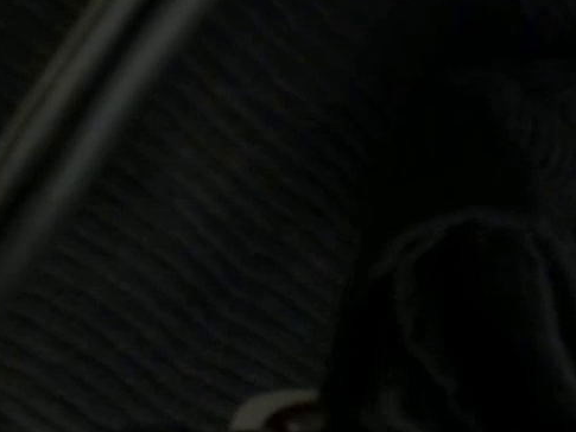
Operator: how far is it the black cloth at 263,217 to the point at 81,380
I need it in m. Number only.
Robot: 0.063
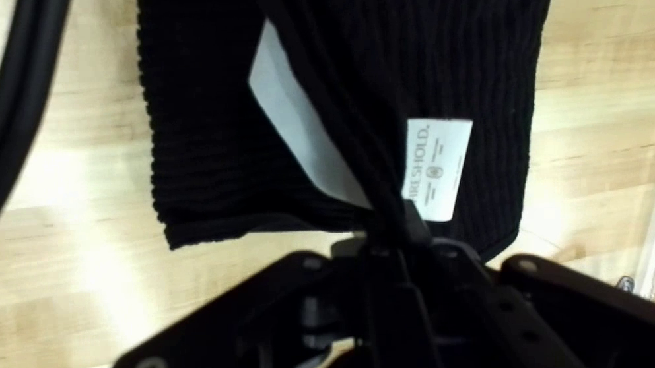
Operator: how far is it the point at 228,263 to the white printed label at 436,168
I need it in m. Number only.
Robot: 0.142
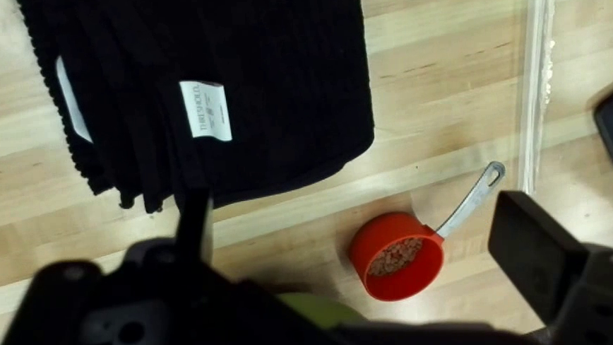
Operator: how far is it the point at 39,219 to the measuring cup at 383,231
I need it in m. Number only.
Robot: 0.265
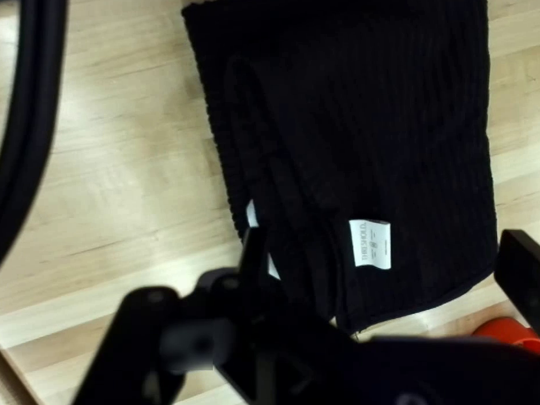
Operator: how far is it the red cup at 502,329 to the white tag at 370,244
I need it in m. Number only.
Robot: 0.204
